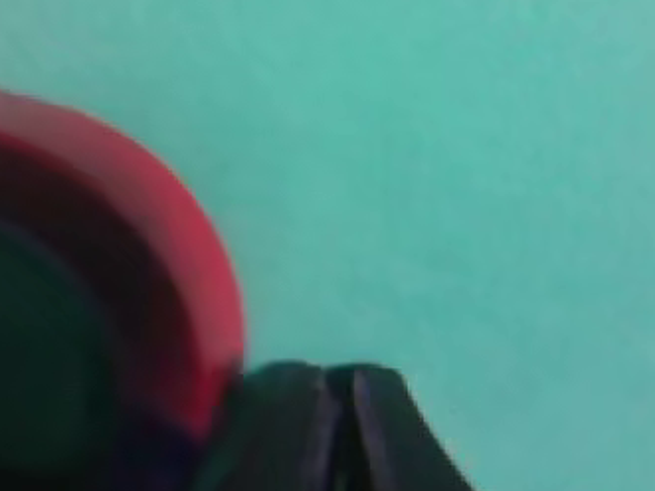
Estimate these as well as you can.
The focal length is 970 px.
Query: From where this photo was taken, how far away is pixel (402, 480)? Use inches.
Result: Roughly 3.5in.
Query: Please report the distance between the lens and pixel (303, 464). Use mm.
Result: Roughly 92mm.
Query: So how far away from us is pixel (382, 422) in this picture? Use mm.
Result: Roughly 100mm.
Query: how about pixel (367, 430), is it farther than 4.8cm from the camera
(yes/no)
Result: Yes.
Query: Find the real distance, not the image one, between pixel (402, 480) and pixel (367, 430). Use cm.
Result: Roughly 0.9cm.
